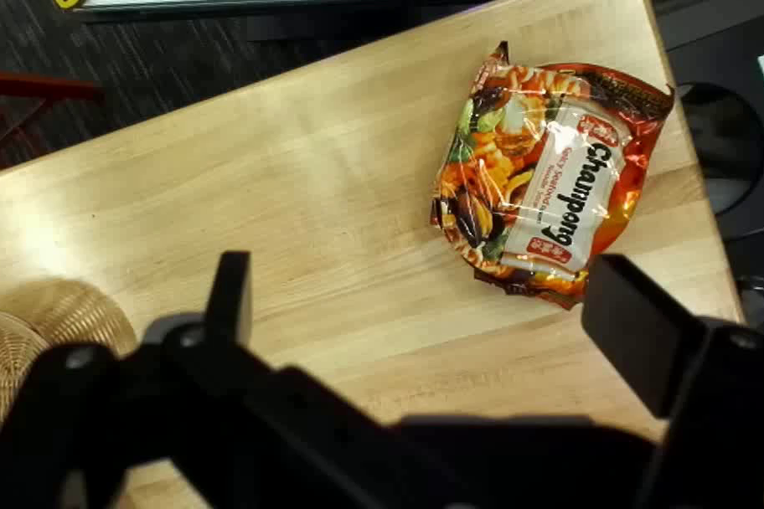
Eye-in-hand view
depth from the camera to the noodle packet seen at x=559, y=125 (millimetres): 412
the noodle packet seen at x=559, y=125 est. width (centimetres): 13.0
